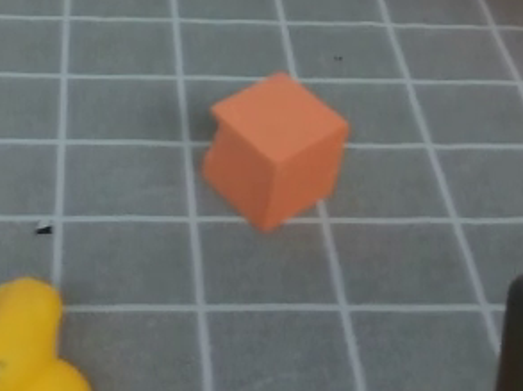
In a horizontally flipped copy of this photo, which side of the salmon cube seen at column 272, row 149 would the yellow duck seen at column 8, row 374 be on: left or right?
Right
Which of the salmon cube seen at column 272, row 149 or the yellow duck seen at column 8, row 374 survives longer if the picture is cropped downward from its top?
The yellow duck
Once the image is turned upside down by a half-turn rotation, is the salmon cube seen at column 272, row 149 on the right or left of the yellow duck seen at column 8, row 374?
Left
